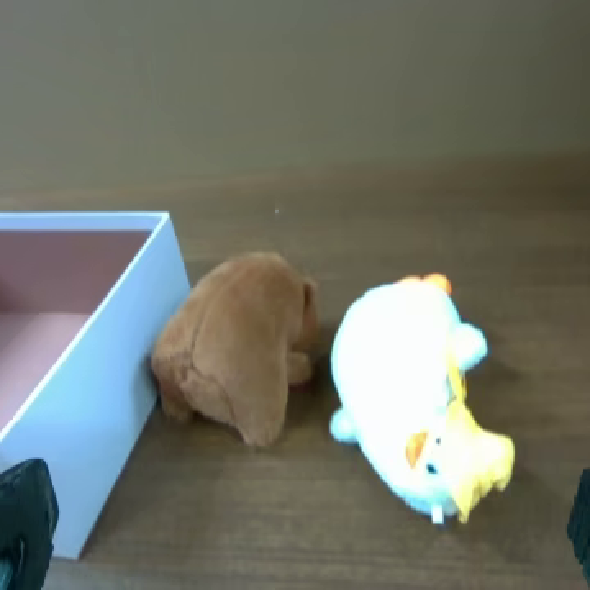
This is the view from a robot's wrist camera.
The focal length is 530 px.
Do I correct left or right to get aligned with the brown plush toy @ (238,336)? Tell me briefly.
=> Left, that's it.
From the wrist camera, does the white plush duck @ (405,349) show up left or right of the gripper? Tell me briefly.
=> The answer is right.
How much farther forward along the gripper's axis is the white plush duck @ (405,349) than the fingertips? I need it in millimeters. Tell me briefly.
=> Around 166 mm forward.
How far does the hand need to go straight ahead to be even with the brown plush toy @ (238,336)? I need it in millimeters. Tell me briefly.
=> Approx. 174 mm.
